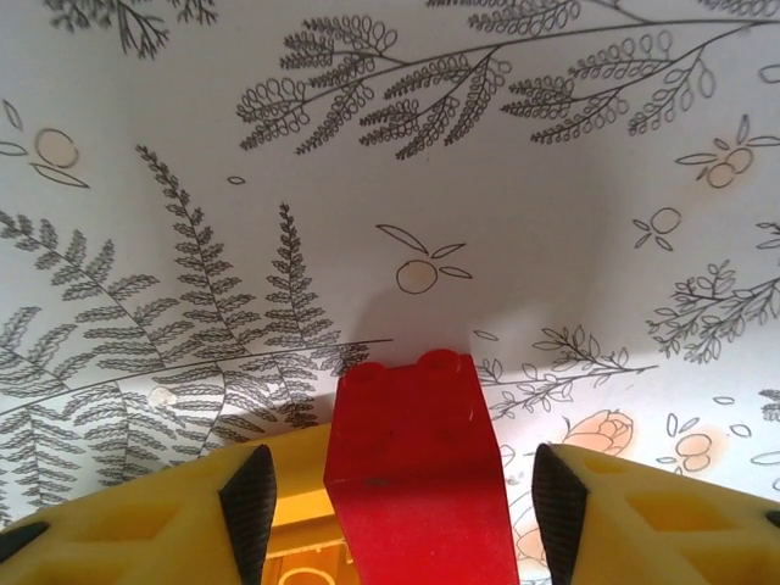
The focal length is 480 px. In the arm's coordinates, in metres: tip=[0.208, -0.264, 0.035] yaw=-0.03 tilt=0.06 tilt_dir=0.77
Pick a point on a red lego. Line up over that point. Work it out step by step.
Red lego: pixel (414, 475)
Where the gripper would land: (403, 467)
Offset right in the picture ≈ 0.002 m
Offset up in the picture ≈ 0.007 m
Picture right, in the arm's axes = (cos(yaw), sin(yaw)) = (cos(-0.03), sin(-0.03)) = (1.000, -0.030)
Picture up, in the arm's axes = (-sin(yaw), cos(yaw)) = (0.030, 1.000)
Move = offset right × picture right + offset up × picture up = 0.002 × (1.000, -0.030) + 0.007 × (0.030, 1.000) = (0.002, 0.007) m
Goal = tip + move = (0.208, -0.264) + (0.002, 0.007) = (0.210, -0.257) m
Distance to move = √(0.002² + 0.007²) = 0.007 m
Lined up already (within 0.02 m)? 0.007 < 0.02, so yes
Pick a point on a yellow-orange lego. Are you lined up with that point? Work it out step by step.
Yellow-orange lego: pixel (288, 517)
Where the gripper would land: (403, 467)
Offset right in the picture ≈ -0.025 m
Offset up in the picture ≈ -0.017 m
Picture right, in the arm's axes = (cos(yaw), sin(yaw)) = (cos(-0.03), sin(-0.03)) = (1.000, -0.030)
Picture up, in the arm's axes = (-sin(yaw), cos(yaw)) = (0.030, 1.000)
Move = offset right × picture right + offset up × picture up = -0.025 × (1.000, -0.030) + (-0.017) × (0.030, 1.000) = (-0.026, -0.016) m
Goal = tip + move = (0.208, -0.264) + (-0.026, -0.016) = (0.182, -0.280) m
Distance to move = √((-0.026)² + (-0.016)²) = 0.031 m
Lined up (within 0.02 m)? 0.031 ≥ 0.02, so no
